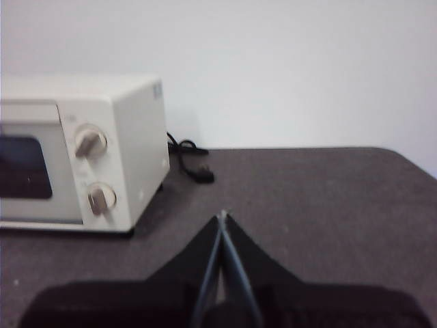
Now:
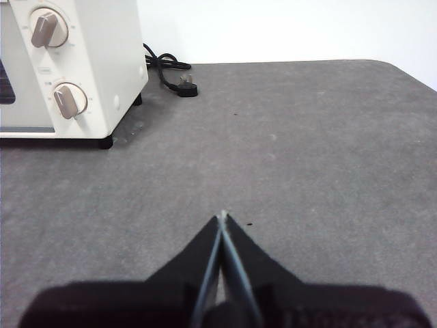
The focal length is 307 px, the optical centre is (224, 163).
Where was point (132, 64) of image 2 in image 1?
[156, 159]
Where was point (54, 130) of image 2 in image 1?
[82, 223]
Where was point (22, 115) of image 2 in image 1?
[56, 209]
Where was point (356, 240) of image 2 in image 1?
out of view
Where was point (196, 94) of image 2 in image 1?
[212, 181]
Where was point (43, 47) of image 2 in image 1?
[83, 157]
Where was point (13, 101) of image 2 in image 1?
[49, 197]
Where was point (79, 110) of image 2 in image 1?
[108, 206]
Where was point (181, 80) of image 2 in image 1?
[199, 168]
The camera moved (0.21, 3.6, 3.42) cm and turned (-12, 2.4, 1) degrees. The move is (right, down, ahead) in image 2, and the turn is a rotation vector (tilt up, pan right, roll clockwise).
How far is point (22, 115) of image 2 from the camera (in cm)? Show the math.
Same point in image 1: (56, 209)
Lens distortion: small
Corrected for the turn = (56, 209) rotated by (12, -2.4, -1) degrees = (41, 148)
Parallax in y = 148 - 115 = 33 px
Pixels from centre = 148 - 163 = -15 px
Depth = (focal length * move down - pixels from centre * move ahead) / parallax = (307 * 3.6 - (-15) * 3.42) / 33 = (1105.2 - (-51.3)) / 33 = 1156.5 / 33 = 35.0 cm
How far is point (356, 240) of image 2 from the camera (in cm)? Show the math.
Same point in image 1: out of view, so can't triangulate
Estimated depth ~ 27.3 cm
